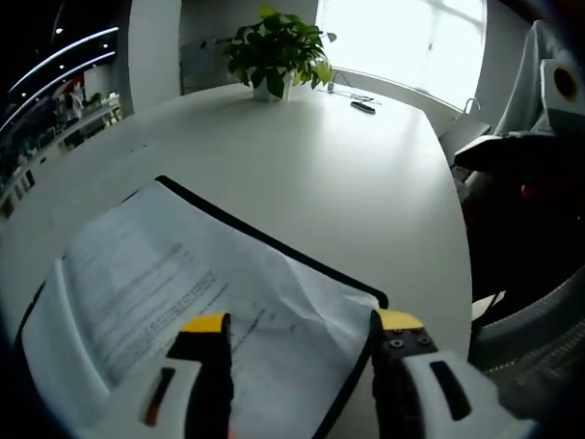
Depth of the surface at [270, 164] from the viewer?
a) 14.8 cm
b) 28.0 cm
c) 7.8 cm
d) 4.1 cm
b) 28.0 cm

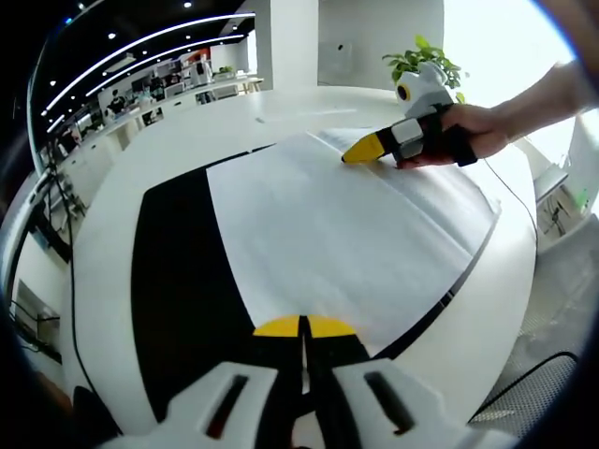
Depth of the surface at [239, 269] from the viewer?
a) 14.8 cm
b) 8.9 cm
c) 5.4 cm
a) 14.8 cm

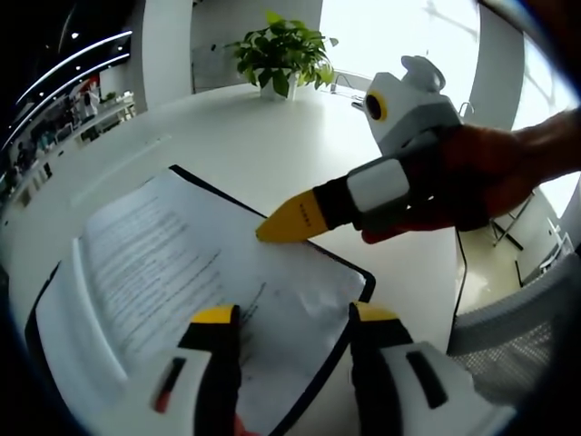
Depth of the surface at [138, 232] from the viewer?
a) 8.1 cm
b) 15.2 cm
b) 15.2 cm

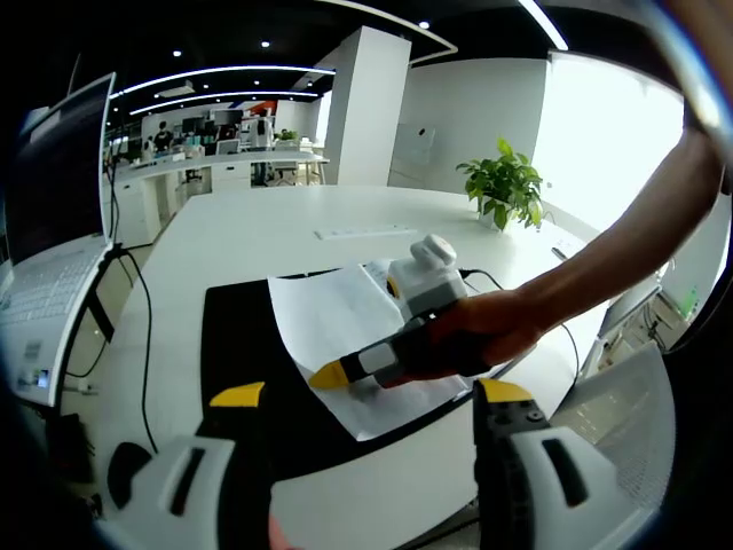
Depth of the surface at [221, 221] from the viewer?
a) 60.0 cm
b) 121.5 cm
a) 60.0 cm

